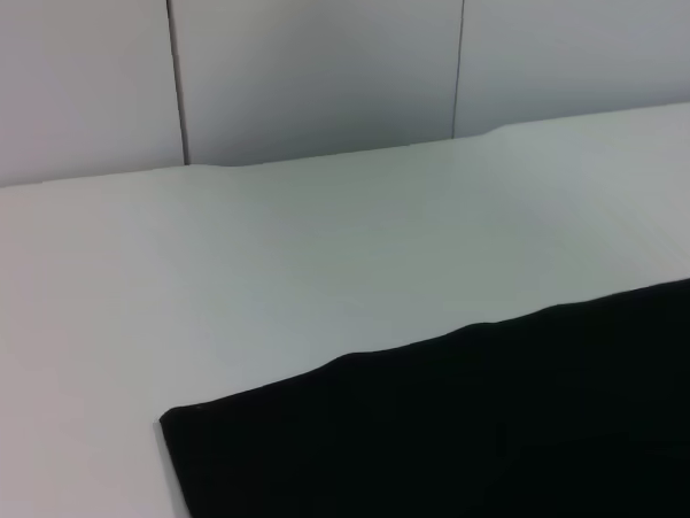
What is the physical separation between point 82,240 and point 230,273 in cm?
15.2

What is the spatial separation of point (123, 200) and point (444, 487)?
466 mm

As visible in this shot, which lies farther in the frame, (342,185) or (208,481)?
(342,185)

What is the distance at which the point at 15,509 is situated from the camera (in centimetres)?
35.1

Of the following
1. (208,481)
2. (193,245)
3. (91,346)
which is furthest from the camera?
(193,245)

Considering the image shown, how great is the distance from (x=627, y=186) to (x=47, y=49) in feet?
1.89

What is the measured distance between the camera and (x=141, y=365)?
454mm

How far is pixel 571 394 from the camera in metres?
0.43

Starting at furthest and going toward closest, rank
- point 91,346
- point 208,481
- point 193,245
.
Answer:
point 193,245, point 91,346, point 208,481

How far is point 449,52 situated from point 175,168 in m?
0.35

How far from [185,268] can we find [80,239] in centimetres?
11.6

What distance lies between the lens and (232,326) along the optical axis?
1.621 feet

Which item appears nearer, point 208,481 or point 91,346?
point 208,481

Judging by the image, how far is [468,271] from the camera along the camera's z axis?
566 millimetres

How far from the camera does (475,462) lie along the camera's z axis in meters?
0.38

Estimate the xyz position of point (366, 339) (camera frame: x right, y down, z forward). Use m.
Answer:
(0.015, 0.055, 0.479)

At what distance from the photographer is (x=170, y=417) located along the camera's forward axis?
408 millimetres

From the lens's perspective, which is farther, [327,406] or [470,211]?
[470,211]

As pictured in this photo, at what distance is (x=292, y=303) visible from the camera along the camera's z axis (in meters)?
0.52

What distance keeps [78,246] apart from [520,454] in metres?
0.41

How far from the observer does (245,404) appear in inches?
16.43

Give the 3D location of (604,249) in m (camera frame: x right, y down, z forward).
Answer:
(0.218, -0.008, 0.598)

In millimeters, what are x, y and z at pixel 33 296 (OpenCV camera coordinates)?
(-237, 29, 532)
